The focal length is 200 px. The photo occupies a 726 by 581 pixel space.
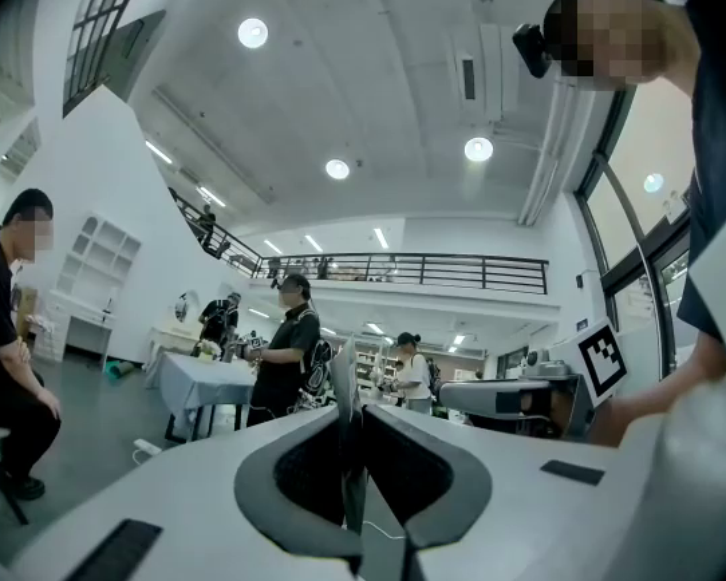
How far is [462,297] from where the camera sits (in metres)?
3.954

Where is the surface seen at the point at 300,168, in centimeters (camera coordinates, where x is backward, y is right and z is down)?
(-564.6, -187.5, -380.6)

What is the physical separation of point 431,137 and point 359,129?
5.797 feet

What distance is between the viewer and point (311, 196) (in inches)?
262.28

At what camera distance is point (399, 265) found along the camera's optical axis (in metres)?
5.169

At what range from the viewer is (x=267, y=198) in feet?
22.926

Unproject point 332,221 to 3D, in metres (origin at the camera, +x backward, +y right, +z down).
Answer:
(-6.536, -0.983, -2.294)

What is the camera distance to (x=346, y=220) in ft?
20.834

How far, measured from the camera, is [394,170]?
17.627 feet

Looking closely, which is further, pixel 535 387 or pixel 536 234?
pixel 536 234

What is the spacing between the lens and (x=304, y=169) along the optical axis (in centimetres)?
566.6

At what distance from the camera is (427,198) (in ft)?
17.816

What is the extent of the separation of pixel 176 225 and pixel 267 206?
507.3 centimetres

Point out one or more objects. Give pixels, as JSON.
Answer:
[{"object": "tea bag", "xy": [344, 366]}]

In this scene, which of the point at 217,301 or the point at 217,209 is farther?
the point at 217,209

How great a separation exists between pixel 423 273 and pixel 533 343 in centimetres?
329.9

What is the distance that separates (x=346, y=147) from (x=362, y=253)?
116.44 inches

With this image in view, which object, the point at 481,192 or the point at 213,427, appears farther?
the point at 481,192
